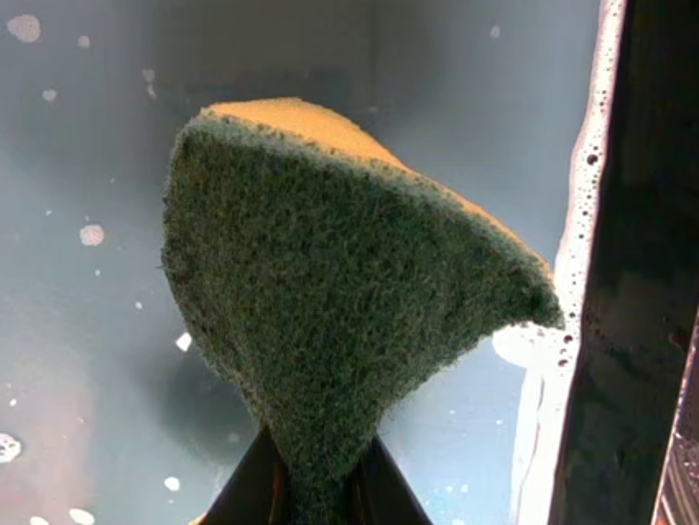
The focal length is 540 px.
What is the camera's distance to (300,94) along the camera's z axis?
0.124 m

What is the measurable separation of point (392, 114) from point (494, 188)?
0.032 metres

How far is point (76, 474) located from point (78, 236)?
67 millimetres

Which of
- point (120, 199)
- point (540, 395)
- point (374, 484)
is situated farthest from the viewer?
point (540, 395)

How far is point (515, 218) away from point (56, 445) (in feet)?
0.443

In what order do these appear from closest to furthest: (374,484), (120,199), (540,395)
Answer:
1. (374,484)
2. (120,199)
3. (540,395)

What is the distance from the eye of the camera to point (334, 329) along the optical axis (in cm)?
7.6

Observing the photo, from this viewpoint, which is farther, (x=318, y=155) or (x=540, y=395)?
(x=540, y=395)

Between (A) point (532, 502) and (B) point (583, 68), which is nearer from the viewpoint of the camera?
(B) point (583, 68)

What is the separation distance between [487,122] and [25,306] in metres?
0.123

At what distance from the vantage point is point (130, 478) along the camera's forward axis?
144 millimetres

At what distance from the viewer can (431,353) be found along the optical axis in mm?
80

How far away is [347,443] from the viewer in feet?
0.253

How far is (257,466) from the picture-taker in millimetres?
73

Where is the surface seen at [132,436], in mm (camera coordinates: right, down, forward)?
(-59, 47, 141)

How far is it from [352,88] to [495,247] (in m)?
0.064

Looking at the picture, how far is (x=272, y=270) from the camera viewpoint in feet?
0.249

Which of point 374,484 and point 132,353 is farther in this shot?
point 132,353

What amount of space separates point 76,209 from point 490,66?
4.10 inches

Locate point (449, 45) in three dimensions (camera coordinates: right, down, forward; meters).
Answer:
(0.023, -0.050, 0.125)

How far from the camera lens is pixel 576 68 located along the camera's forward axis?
12.9cm

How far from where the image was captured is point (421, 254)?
75 mm

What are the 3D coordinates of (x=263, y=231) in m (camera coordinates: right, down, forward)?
(-0.012, -0.004, 0.075)
